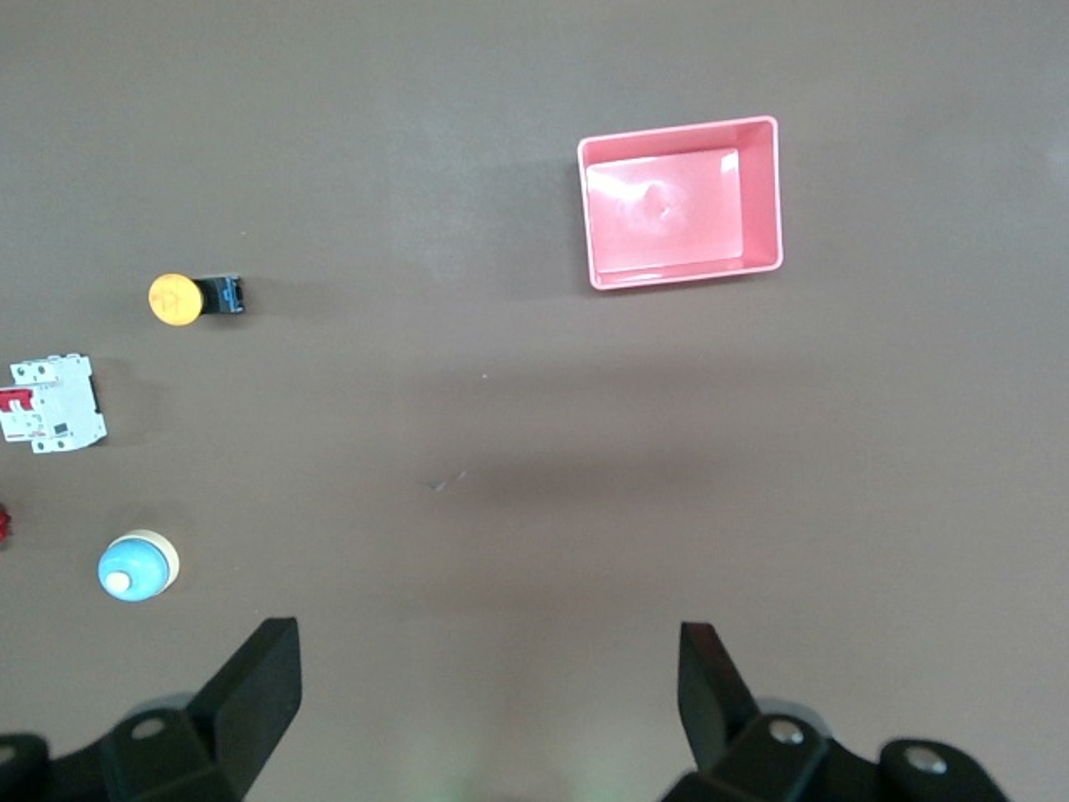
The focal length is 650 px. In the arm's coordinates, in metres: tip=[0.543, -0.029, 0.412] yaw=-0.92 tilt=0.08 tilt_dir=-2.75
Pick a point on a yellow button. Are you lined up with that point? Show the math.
Yellow button: at (176, 299)
Where the gripper would land: (531, 381)
Gap right in the picture ≈ -0.255 m
Gap up in the picture ≈ 0.079 m
Picture right, in the arm's axes = (cos(yaw), sin(yaw)) = (cos(-0.92), sin(-0.92)) = (0.606, -0.796)
Picture up, in the arm's axes = (-sin(yaw), cos(yaw)) = (0.796, 0.606)
Move = gap right × picture right + gap up × picture up = -0.255 × (0.606, -0.796) + 0.079 × (0.796, 0.606) = (-0.092, 0.251) m
New position = tip + move = (0.543, -0.029) + (-0.092, 0.251) = (0.451, 0.222) m
Length of the move = √((-0.092)² + 0.251²) = 0.267 m
Lined up (within 0.02 m)? 0.267 ≥ 0.02, so no
